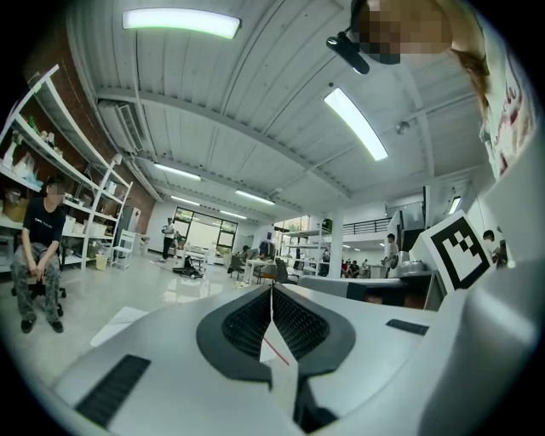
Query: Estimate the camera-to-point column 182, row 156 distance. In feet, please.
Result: 8.6 ft
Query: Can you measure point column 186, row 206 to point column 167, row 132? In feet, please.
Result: 11.4 ft
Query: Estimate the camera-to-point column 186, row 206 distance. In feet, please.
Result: 15.7 ft
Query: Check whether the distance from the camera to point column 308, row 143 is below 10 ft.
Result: Yes
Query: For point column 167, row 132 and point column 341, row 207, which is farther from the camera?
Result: Point column 341, row 207
